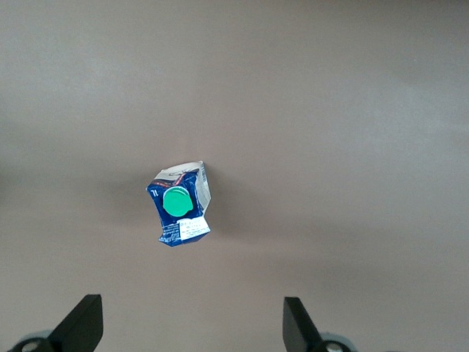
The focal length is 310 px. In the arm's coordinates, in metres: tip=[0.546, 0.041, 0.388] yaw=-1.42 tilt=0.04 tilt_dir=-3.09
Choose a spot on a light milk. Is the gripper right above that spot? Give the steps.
Light milk: pixel (180, 205)
Going straight down, the gripper lands at: (205, 217)
Gap right in the picture ≈ -0.028 m
Gap up in the picture ≈ 0.015 m
Picture right, in the arm's axes = (cos(yaw), sin(yaw)) = (cos(-1.42), sin(-1.42)) = (0.150, -0.989)
Picture up, in the arm's axes = (-sin(yaw), cos(yaw)) = (0.989, 0.150)
Move = gap right × picture right + gap up × picture up = -0.028 × (0.150, -0.989) + 0.015 × (0.989, 0.150) = (0.011, 0.030) m
Target = tip + move = (0.546, 0.041) + (0.011, 0.030) = (0.557, 0.071) m
Length of the move = √(0.011² + 0.030²) = 0.032 m
Lined up (within 0.02 m)? 0.032 ≥ 0.02, so no
